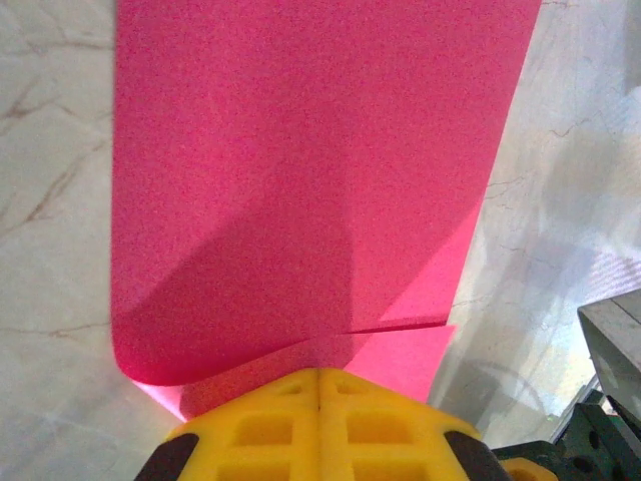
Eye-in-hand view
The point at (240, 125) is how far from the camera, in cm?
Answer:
roughly 6.4 centimetres
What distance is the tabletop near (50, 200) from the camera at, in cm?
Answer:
roughly 5.0 centimetres
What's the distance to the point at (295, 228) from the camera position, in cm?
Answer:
roughly 7.7 centimetres
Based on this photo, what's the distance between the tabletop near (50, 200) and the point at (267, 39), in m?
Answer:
roughly 0.040 metres
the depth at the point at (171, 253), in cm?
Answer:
roughly 6.2 centimetres
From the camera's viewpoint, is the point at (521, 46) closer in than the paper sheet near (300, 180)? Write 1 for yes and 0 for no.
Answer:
0
